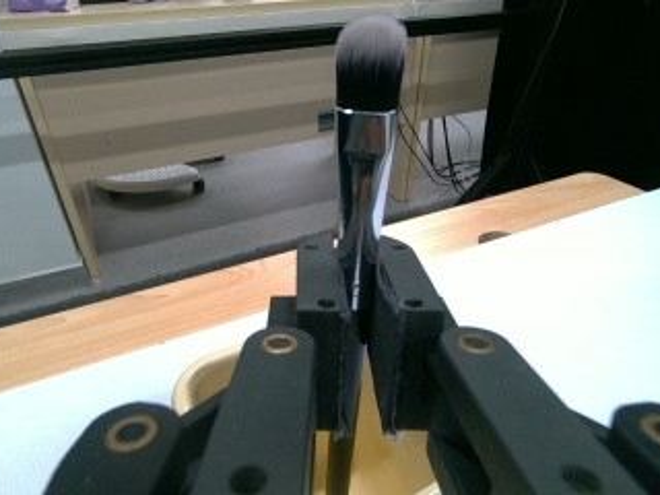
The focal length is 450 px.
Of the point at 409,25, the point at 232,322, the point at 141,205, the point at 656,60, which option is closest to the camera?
the point at 232,322

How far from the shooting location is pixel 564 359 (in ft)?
1.042

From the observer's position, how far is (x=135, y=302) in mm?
384

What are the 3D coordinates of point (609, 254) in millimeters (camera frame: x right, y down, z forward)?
(258, 7, 426)

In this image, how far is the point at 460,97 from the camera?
5.602 feet

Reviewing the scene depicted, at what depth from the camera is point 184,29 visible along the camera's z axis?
1.086 m

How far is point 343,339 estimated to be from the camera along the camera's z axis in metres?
0.082

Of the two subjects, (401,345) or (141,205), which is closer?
(401,345)

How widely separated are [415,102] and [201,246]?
91.3 cm

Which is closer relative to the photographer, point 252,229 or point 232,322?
point 232,322

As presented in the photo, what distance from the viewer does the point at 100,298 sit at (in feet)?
4.264

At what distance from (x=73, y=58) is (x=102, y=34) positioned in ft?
0.907

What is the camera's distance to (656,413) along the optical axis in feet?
0.197

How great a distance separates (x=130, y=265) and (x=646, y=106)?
159.8cm

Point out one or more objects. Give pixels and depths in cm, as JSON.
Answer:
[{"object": "cream square cup", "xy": [196, 382], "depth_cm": 16.0}, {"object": "makeup brush", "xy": [370, 124], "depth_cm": 8.1}]

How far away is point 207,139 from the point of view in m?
1.353

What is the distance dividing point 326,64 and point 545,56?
626 millimetres

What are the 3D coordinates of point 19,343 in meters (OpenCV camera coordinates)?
(-0.246, 0.076, 0.339)
